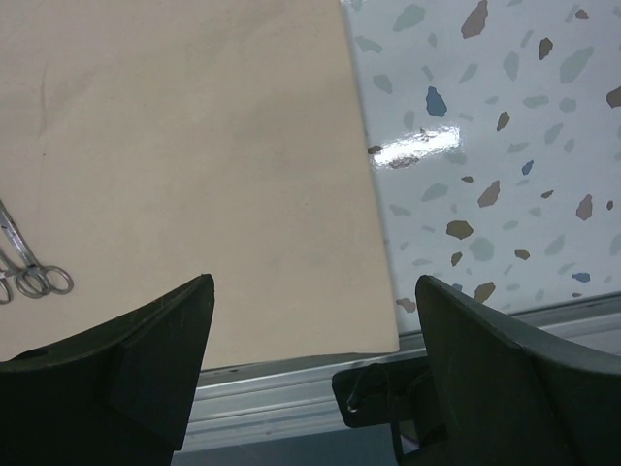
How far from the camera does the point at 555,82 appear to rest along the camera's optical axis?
0.251m

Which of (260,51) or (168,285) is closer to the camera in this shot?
(260,51)

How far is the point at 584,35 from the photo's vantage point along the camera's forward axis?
238 mm

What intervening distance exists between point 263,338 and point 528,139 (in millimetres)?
270

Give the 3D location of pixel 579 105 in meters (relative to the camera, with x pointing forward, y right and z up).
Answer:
(0.257, 0.178, 0.091)

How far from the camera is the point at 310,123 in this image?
0.266 meters

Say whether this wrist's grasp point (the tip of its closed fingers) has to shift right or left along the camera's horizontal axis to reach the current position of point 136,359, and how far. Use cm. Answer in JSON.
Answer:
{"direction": "left", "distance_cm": 4.0}

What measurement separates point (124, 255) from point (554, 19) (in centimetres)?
35.5

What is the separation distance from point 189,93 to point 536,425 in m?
0.266

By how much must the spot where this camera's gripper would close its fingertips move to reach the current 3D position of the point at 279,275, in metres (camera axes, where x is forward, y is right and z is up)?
(0.172, -0.031, -0.012)

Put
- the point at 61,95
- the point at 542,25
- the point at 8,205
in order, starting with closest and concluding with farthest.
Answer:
the point at 542,25, the point at 61,95, the point at 8,205

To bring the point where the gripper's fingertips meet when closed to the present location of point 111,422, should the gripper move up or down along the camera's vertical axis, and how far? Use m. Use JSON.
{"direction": "down", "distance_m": 0.019}

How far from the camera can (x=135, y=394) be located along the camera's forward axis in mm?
85

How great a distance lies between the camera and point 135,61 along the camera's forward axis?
0.826 ft

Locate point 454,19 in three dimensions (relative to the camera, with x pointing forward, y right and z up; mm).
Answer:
(238, 86, 138)

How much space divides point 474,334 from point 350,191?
7.95 inches

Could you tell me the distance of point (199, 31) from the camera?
24.3cm

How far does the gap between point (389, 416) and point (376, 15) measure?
0.350 m

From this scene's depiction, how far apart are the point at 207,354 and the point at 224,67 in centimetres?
25.4

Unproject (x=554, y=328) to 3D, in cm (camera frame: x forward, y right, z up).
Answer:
(33.3, 20.8, -7.9)

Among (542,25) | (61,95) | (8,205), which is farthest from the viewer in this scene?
(8,205)

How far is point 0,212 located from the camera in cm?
30.4

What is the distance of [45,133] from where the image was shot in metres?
0.275

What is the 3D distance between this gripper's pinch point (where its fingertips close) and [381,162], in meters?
0.157

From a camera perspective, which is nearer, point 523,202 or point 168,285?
point 523,202

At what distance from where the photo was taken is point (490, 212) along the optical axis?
0.961 feet
